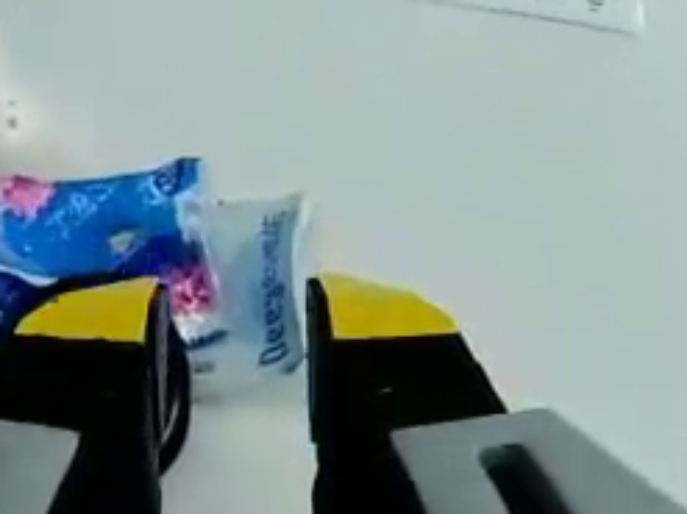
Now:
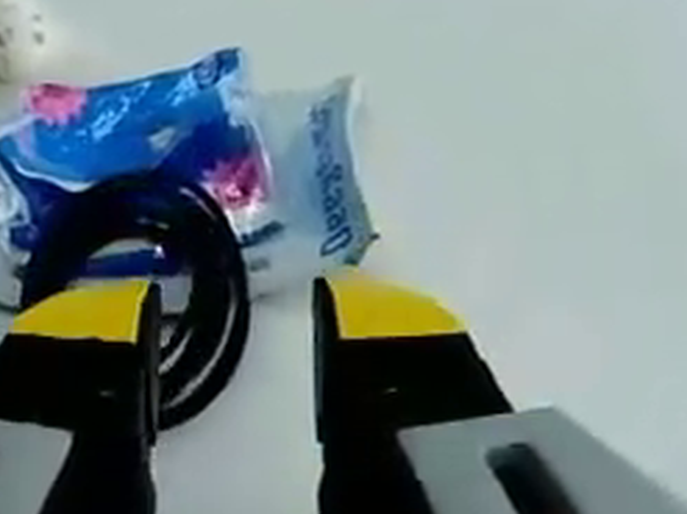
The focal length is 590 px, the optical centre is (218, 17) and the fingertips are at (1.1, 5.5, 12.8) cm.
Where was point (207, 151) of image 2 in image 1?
[161, 258]
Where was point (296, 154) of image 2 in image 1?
[245, 263]
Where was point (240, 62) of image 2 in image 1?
[199, 171]
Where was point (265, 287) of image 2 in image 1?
[207, 389]
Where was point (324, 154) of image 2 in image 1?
[269, 267]
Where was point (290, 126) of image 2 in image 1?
[241, 236]
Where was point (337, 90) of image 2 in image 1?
[289, 206]
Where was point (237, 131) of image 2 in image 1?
[189, 246]
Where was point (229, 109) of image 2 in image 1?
[182, 225]
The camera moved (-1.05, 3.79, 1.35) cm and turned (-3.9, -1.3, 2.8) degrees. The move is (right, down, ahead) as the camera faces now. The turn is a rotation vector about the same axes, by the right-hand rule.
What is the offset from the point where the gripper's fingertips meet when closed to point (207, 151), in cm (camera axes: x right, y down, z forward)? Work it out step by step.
Same point in image 1: (161, 258)
Lens distortion: too large to triangulate
Estimated depth ≈ 25.0 cm
Right of the camera = (x − centre x) × depth / focal length = (207 − 218) × 25.0 / 590 = -0.5 cm
Down from the camera = (y − centre y) × depth / focal length = (151 − 17) × 25.0 / 590 = 5.7 cm
From the fingertips = (right, down, depth) − fingertips = (-0.5, 5.7, 25.0) − (1.1, 5.5, 12.8) = (-1.6, 0.2, 12.2) cm
Would the fingertips close on that exact spot? no
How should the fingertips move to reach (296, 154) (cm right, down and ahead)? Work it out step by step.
Same point in image 1: (245, 263)
Lens distortion: too large to triangulate
Estimated depth ≈ 25.9 cm
Right of the camera ≈ 3.5 cm
Down from the camera ≈ 6.2 cm
From the fingertips = (right, down, depth) − fingertips = (3.5, 6.2, 25.9) − (1.1, 5.5, 12.8) = (2.4, 0.7, 13.1) cm
Would the fingertips close on that exact spot? no
